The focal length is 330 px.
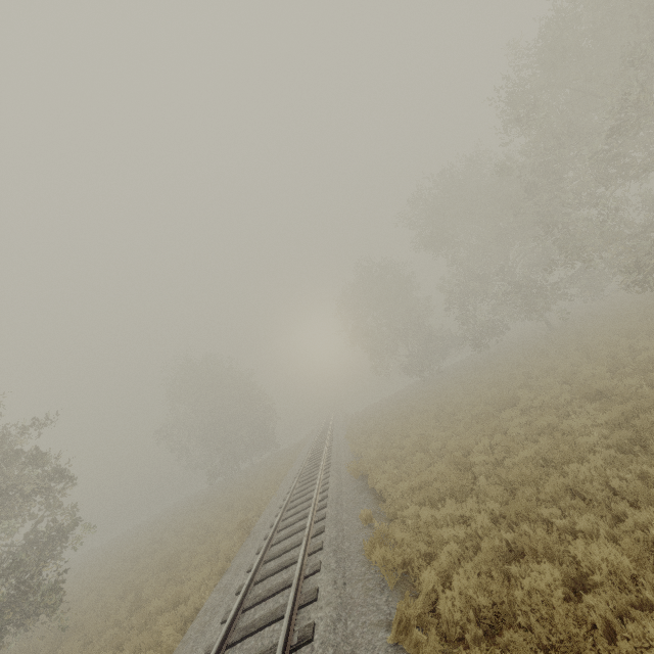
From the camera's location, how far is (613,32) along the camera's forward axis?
650 inches

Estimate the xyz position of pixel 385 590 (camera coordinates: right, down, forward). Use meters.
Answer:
(1.10, 4.91, 6.11)

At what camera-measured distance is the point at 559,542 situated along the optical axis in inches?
222

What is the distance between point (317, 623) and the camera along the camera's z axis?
19.0 ft

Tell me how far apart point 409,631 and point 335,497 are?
8166mm

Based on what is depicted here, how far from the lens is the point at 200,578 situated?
11422 millimetres

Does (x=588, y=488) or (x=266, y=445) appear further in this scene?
(x=266, y=445)

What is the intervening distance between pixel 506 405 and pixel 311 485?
9.75 metres

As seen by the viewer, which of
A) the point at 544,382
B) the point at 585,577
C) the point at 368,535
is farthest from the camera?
the point at 544,382

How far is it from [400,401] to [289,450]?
15579 mm

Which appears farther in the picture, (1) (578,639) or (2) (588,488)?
(2) (588,488)

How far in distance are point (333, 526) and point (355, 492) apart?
2.80 m

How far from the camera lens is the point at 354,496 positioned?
12.0m

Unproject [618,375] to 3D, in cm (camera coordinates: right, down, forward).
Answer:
(935, 156, 1048)

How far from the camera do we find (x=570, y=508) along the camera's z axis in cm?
575

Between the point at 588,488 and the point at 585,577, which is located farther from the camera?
the point at 588,488

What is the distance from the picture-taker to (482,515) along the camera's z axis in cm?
677

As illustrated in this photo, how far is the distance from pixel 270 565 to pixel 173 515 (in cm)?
3126

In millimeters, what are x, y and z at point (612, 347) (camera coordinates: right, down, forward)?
(12330, 904, 14117)

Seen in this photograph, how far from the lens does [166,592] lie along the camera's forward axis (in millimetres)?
12414

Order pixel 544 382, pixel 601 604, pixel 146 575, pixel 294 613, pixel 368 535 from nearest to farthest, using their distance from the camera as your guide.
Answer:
pixel 601 604, pixel 294 613, pixel 368 535, pixel 544 382, pixel 146 575
